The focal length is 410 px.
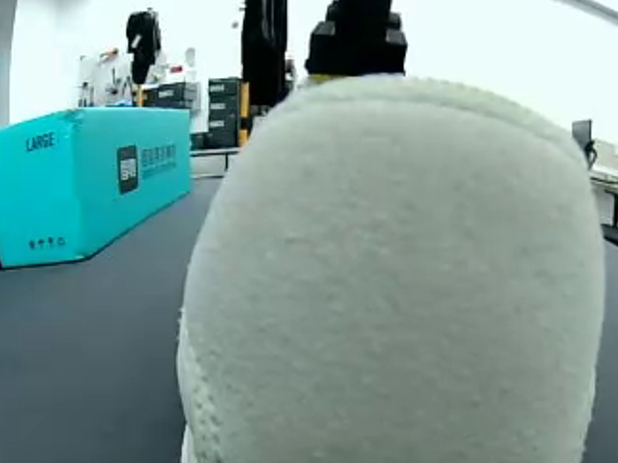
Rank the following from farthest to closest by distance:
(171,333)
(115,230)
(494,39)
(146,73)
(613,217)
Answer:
(494,39), (613,217), (146,73), (115,230), (171,333)

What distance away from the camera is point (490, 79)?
2.935 meters

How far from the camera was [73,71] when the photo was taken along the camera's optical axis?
9.930 ft

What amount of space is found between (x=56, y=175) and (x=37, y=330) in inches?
7.02

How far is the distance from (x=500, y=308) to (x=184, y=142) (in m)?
0.716

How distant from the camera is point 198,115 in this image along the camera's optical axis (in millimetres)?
2832

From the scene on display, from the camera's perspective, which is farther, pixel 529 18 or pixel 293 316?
pixel 529 18

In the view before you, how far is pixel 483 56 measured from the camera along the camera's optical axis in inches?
114.05

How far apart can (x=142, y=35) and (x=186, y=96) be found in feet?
1.947

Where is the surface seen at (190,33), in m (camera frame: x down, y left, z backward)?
(-1.675, 0.984, -2.957)

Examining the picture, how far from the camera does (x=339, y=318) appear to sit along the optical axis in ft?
0.146

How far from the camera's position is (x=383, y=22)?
162mm

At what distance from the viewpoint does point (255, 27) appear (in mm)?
2093

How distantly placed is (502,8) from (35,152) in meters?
3.582

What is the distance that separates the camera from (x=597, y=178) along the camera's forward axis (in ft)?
8.986

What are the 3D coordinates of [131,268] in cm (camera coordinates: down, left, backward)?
(2.6, 16.3, -34.5)

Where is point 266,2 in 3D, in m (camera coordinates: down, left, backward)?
(-1.338, 0.269, -2.060)

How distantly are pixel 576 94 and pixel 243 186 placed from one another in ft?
12.742

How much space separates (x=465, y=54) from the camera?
9.539 feet

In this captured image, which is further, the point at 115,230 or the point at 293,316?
the point at 115,230

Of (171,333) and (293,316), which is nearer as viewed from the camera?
(293,316)

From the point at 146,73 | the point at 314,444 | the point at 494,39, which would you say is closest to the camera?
the point at 314,444

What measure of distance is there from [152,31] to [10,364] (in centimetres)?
272.2
